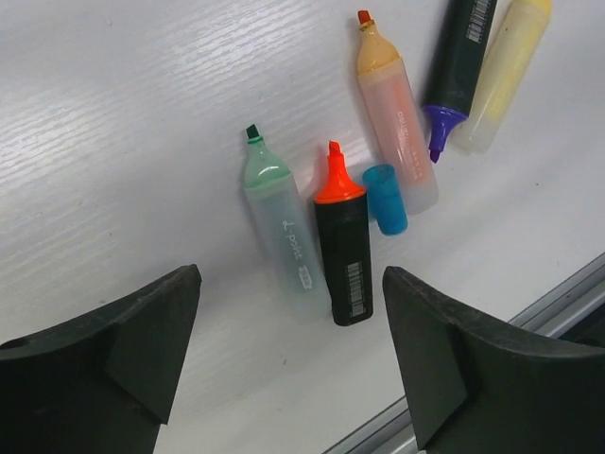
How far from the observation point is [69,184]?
0.149 m

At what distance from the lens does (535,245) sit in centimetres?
25.7

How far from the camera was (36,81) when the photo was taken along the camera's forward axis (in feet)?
0.449

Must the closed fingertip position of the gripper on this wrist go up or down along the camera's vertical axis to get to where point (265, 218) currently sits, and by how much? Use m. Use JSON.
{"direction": "up", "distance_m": 0.023}

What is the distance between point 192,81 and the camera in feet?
0.509

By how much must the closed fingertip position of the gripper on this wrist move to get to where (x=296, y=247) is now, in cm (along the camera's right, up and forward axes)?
(0.2, 0.9, 3.0)

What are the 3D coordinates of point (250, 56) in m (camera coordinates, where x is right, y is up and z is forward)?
(-0.024, 0.077, 0.160)

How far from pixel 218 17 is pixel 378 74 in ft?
0.243

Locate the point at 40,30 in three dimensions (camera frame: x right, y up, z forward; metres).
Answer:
(-0.096, 0.073, 0.133)

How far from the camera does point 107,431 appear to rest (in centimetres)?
8.3

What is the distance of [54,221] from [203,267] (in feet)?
0.212

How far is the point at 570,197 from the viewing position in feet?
0.841

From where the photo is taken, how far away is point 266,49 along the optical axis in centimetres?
16.2

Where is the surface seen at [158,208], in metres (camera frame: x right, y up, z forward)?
(-0.065, 0.011, 0.164)

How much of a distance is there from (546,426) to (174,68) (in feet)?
0.538

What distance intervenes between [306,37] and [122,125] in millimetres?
89

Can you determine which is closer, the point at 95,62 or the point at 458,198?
the point at 95,62

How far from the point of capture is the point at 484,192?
0.227 metres

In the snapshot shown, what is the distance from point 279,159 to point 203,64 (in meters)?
0.051

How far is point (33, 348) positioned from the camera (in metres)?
0.069

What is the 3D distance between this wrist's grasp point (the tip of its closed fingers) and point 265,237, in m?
0.038

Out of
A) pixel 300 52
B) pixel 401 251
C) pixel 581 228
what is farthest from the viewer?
pixel 581 228

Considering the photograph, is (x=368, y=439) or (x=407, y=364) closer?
(x=407, y=364)

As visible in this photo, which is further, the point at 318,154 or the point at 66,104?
the point at 318,154

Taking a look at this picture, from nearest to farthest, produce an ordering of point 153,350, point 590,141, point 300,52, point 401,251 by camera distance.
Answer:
point 153,350, point 300,52, point 401,251, point 590,141

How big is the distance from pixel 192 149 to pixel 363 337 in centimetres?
14.5

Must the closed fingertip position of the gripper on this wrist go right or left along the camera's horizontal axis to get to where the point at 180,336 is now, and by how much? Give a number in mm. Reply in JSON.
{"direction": "left", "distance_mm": 38}
